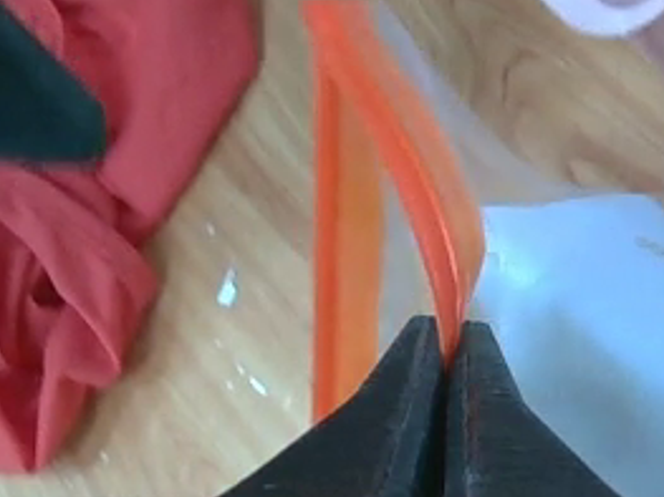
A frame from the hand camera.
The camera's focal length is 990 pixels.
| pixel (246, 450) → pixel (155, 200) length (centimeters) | 11 |
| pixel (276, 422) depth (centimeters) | 39 |
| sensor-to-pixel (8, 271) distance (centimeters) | 43 |
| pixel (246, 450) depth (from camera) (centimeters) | 39 |
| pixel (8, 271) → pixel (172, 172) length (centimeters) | 8 |
